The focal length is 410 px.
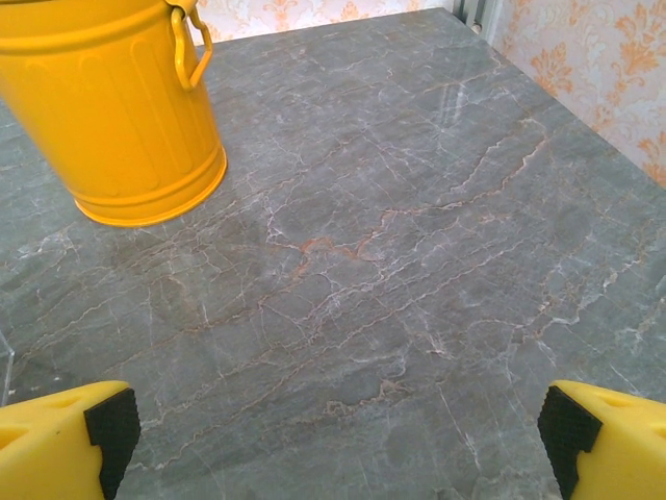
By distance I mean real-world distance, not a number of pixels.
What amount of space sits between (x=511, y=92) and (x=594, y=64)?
0.286 feet

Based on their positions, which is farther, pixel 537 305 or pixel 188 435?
pixel 537 305

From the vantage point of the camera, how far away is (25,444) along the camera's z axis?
64mm

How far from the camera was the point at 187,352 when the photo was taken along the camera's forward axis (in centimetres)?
17.7

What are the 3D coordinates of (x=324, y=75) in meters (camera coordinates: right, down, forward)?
(-0.011, -0.138, 0.327)

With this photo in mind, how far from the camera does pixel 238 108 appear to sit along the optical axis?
0.298m

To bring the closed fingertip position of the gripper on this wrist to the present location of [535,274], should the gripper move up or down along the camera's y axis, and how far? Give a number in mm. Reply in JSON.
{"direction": "up", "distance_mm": 22}

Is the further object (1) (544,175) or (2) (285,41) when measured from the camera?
(2) (285,41)

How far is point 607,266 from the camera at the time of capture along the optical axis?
201 mm

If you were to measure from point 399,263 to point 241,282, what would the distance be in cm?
7.9

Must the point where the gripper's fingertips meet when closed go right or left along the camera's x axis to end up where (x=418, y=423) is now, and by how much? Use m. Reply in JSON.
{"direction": "right", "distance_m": 0.031}

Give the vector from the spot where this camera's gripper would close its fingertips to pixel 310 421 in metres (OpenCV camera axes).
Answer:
(-0.011, 0.032, 0.064)

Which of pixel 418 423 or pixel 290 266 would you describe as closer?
pixel 418 423

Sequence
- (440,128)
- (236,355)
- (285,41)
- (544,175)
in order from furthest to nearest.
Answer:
(285,41)
(440,128)
(544,175)
(236,355)

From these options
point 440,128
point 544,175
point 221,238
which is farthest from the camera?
point 440,128

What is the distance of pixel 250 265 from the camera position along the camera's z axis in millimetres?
206

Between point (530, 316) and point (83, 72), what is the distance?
216 millimetres

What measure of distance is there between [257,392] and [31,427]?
0.335 feet

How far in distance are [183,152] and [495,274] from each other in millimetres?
169

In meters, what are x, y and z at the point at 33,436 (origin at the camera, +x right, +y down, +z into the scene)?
(-0.050, 0.031, 0.066)

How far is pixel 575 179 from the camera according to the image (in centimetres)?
24.2

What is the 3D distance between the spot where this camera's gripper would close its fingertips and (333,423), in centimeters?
7.1

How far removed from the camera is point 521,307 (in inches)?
7.36

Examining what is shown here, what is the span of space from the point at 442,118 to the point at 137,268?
217 millimetres

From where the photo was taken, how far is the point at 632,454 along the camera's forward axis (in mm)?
66

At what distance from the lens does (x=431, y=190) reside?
0.238 metres

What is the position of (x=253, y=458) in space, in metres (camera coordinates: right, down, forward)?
(-0.031, 0.078, 0.149)
